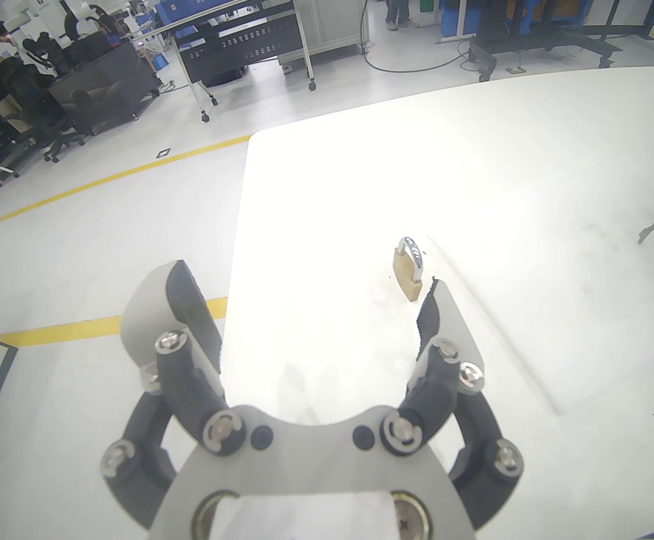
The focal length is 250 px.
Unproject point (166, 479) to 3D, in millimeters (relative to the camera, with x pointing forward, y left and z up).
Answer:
(65, 43, -59)

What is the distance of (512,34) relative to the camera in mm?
1698

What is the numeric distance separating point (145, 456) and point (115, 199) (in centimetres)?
237.2

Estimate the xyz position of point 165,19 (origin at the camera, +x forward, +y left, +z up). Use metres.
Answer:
(1.715, 1.183, 1.947)

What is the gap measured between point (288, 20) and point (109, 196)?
6.724ft

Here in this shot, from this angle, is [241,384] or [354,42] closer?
[241,384]

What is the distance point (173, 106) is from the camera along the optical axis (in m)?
2.773

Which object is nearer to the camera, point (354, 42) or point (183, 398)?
point (183, 398)

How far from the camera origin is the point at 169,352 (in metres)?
0.077

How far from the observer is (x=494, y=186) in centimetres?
29.0

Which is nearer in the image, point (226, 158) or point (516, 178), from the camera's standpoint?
point (516, 178)

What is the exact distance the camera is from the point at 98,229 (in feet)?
5.321

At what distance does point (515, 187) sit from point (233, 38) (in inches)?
104.35

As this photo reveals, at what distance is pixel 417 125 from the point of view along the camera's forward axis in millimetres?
385

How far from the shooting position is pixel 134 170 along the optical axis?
6.596ft

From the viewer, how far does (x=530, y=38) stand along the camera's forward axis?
166.8cm

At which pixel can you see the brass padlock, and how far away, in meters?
(409, 269), 0.212 meters

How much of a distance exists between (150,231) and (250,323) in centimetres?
158.1
